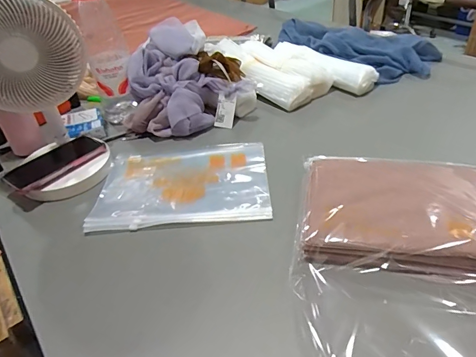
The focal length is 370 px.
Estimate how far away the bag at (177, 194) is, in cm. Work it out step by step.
Edges: (84, 218), (271, 202)
Real size ~ 33.8 cm
Size in the image = sqrt((271 - 84)**2 + (218 - 202)**2) = 188 px
Depth = focal length * real size / size in the image = 370 * 33.8 / 188 = 66.5 cm
